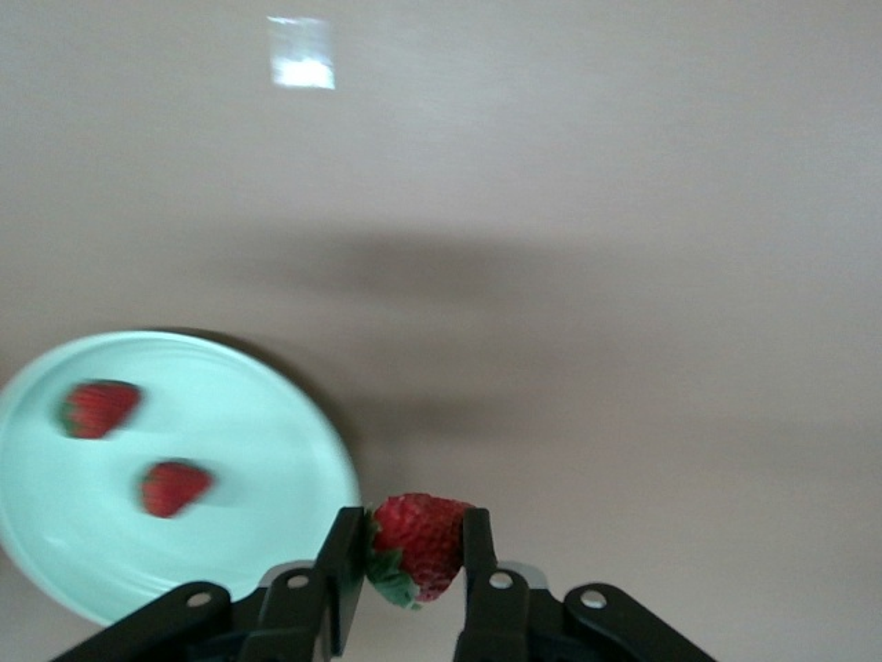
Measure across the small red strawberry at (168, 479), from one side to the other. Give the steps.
Real span ≈ 2.8 cm
Opposite edges: (157, 464), (187, 504)
Apparent span = √((187 − 157)² + (504 − 464)²) = 50 px
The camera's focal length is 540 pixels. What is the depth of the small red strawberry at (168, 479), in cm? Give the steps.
Depth = focal length × real span ÷ apparent span = 540 × 2.8 ÷ 50 = 30.2 cm
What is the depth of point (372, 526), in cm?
15.3
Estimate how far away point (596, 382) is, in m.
0.30
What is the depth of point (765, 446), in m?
0.32
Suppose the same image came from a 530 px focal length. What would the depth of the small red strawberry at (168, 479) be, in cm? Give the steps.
Depth = focal length × real span ÷ apparent span = 530 × 2.8 ÷ 50 = 29.7 cm
